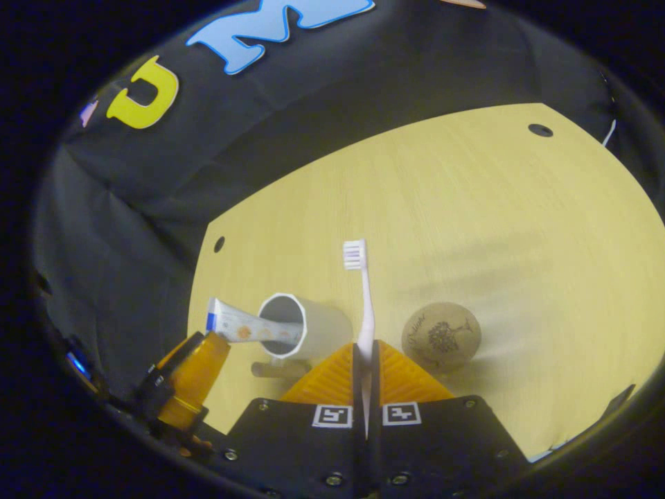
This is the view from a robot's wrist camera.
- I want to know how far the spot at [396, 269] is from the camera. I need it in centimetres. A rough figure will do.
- 29 cm.
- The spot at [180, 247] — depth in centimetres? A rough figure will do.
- 81 cm.
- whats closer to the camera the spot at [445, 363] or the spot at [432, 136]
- The spot at [445, 363].
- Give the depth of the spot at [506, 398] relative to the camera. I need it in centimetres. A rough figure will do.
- 13 cm.
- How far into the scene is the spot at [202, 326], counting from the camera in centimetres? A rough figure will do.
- 52 cm.
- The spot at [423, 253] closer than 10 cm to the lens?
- Nope.
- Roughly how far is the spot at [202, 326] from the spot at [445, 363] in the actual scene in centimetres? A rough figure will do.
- 59 cm.
